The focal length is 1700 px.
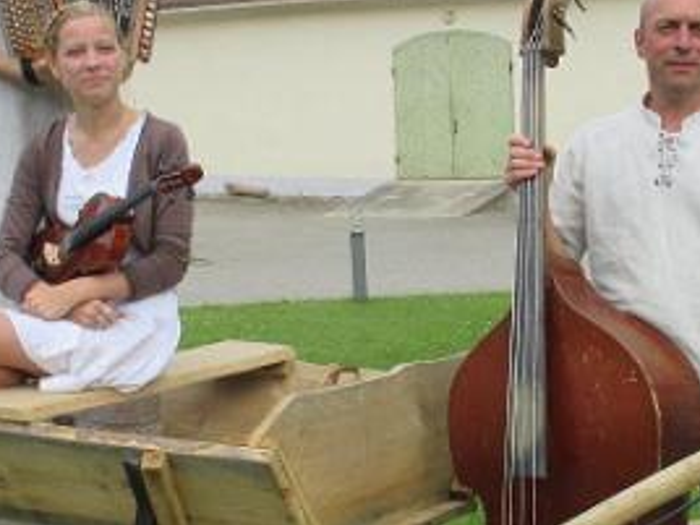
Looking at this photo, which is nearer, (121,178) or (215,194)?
(121,178)

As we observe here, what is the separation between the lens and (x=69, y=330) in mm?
4123

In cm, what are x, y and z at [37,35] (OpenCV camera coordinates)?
(-86, -63, 474)

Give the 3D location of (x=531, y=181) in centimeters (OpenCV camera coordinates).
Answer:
(40, -18, 372)

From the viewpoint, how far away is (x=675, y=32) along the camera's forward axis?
12.3 feet

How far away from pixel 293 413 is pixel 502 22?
22.0m

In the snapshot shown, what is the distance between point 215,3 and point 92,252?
23.0 m

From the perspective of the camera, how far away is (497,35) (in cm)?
2509

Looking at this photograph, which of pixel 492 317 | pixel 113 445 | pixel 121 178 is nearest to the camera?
pixel 113 445

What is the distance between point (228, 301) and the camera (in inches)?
579

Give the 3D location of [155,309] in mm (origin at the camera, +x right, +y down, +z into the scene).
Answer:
(-481, 117, 4228)

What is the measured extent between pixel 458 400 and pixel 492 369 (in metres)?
0.12

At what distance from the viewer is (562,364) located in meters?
3.63

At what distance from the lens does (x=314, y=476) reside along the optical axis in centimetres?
358

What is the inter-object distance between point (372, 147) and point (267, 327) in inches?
568

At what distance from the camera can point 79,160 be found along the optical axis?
4.31 meters

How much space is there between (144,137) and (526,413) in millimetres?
1265

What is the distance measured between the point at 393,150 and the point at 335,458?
22.7m

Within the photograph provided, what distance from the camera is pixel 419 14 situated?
25.6 m

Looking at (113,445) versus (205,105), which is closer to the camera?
(113,445)

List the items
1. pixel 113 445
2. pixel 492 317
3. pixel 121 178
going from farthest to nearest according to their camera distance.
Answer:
pixel 492 317, pixel 121 178, pixel 113 445

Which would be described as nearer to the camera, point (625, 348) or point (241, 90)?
point (625, 348)

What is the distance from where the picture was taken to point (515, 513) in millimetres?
3693
